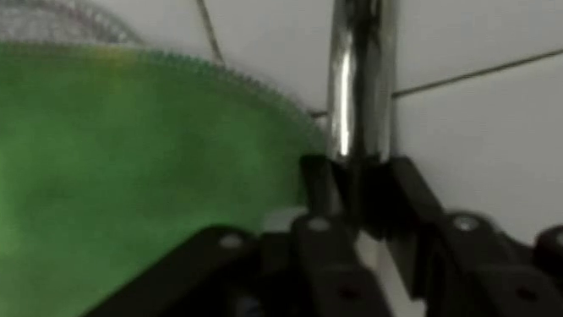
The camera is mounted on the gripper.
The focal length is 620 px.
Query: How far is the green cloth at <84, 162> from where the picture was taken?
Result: 159 millimeters.
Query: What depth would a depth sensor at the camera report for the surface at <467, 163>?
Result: 173 millimeters.
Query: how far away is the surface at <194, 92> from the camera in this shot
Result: 155 millimeters.
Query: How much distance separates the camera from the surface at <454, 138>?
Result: 170 millimeters.
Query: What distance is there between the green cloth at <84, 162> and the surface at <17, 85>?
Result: 25 millimeters.
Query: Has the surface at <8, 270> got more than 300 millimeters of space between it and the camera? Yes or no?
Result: No.
